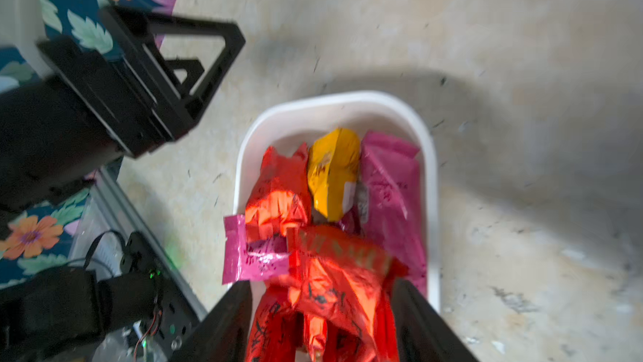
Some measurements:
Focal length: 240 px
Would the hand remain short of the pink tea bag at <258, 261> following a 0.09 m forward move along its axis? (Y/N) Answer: N.
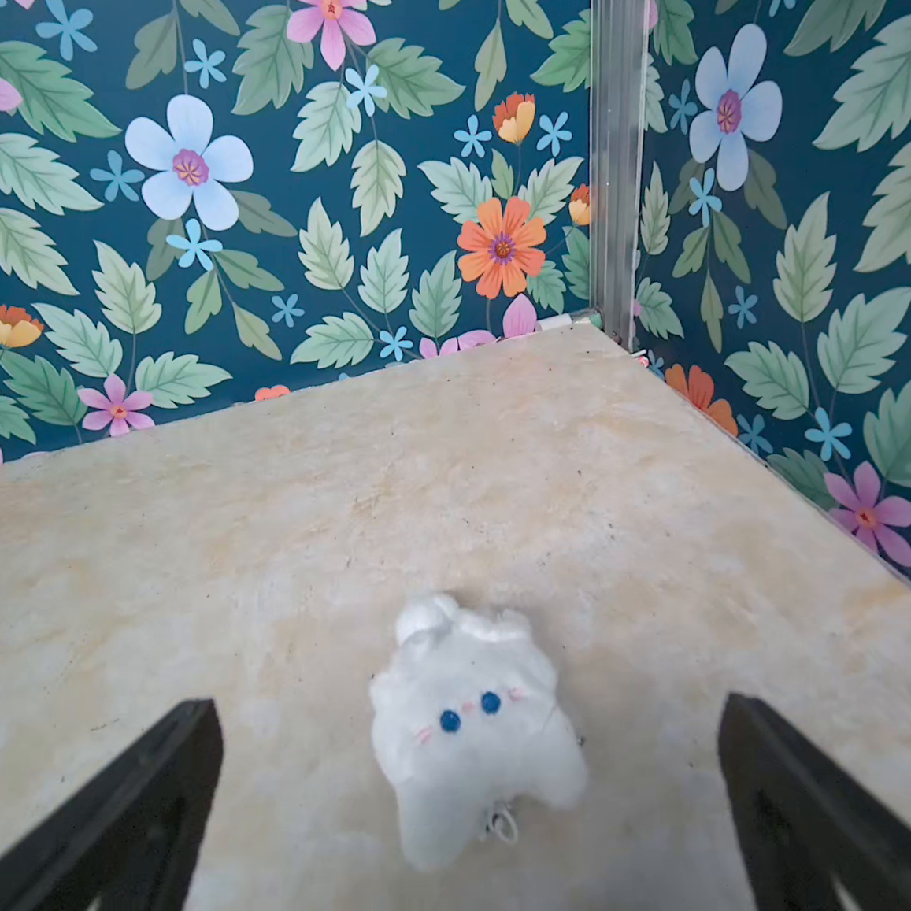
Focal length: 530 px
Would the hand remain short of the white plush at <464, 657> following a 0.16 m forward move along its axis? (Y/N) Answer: N.
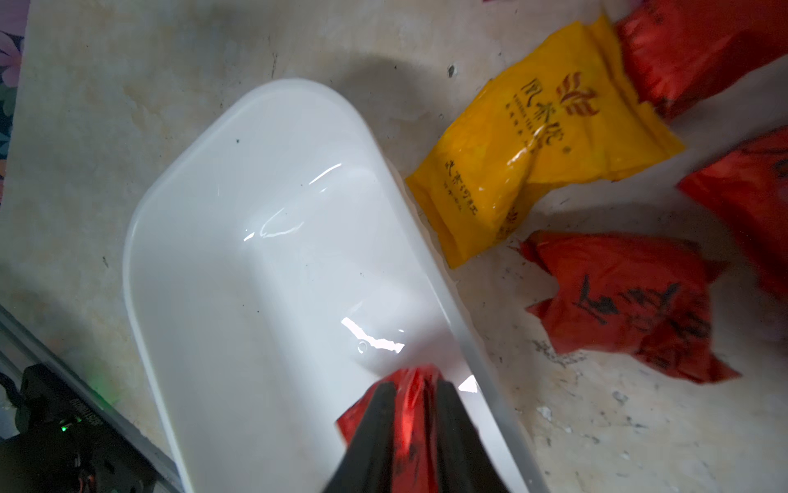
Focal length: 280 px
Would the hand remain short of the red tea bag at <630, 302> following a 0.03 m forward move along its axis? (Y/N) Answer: N.
